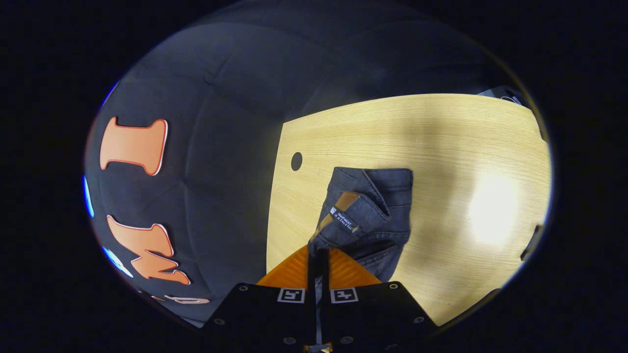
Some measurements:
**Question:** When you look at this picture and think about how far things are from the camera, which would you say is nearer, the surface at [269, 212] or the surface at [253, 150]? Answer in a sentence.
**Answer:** The surface at [269, 212] and the surface at [253, 150] differ in depth, and the closer of them is the surface at [253, 150].

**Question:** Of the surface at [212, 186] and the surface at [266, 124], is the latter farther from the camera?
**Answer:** Yes.

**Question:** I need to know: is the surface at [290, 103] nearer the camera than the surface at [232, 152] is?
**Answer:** No.

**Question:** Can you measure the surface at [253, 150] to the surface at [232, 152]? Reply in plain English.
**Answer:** Straight-line distance, the surface at [253, 150] to the surface at [232, 152]: 7.4 centimetres.

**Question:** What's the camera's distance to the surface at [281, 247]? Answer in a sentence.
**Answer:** From the lens, the surface at [281, 247] is about 49.9 centimetres away.

